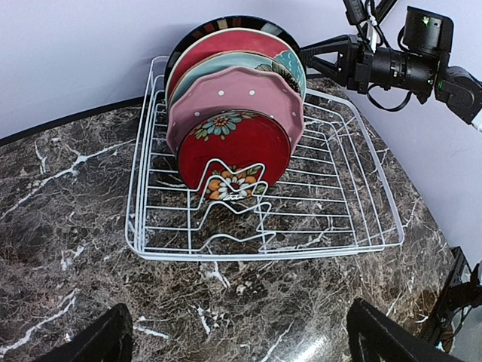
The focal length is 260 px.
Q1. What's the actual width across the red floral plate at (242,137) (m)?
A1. ~0.15 metres

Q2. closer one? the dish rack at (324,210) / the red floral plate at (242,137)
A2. the red floral plate

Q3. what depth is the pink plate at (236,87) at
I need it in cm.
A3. ~32 centimetres

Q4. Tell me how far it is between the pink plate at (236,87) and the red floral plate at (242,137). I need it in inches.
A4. ~3 inches

